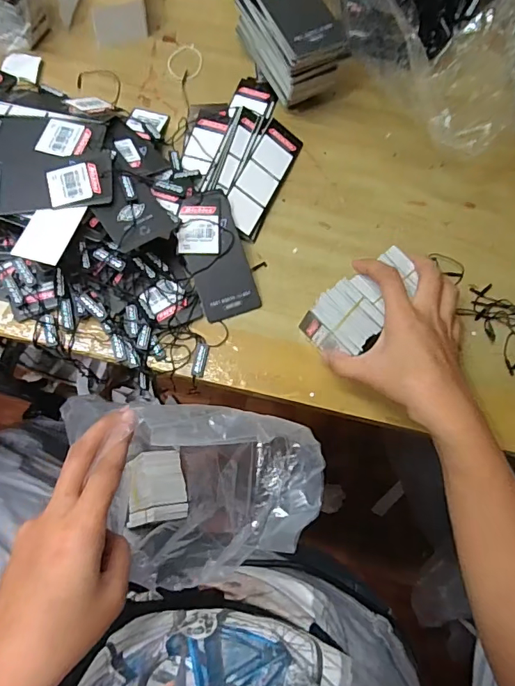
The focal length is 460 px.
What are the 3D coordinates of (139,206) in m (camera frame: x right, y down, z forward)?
(-0.097, -0.112, 0.378)

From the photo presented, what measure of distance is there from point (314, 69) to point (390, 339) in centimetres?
25.6

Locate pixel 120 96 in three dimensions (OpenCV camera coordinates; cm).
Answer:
(-13.9, -25.0, 46.4)

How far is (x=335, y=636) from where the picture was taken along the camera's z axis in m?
0.338

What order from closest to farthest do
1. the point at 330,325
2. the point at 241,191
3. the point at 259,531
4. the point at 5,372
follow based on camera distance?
the point at 259,531 < the point at 330,325 < the point at 241,191 < the point at 5,372

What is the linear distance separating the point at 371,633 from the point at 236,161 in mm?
408

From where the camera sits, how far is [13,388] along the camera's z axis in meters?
0.925

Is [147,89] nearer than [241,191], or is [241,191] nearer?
[241,191]

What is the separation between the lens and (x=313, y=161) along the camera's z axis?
0.454m

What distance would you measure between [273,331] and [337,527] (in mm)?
967

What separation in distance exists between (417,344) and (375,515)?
3.206ft

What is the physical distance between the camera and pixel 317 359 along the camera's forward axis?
0.395 metres

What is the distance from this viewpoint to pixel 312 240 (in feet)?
1.414

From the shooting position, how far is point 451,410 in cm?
31.2

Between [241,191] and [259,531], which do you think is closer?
[259,531]

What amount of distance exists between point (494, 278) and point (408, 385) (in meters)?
0.170

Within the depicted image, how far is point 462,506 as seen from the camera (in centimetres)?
32.0

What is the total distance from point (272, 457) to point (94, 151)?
0.290m

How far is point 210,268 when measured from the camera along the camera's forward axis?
0.399m

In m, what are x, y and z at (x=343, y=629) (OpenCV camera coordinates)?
(0.063, 0.211, 0.347)

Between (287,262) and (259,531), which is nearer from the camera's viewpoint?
(259,531)

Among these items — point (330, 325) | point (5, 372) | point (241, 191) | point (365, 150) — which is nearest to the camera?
point (330, 325)

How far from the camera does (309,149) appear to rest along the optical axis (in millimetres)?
457
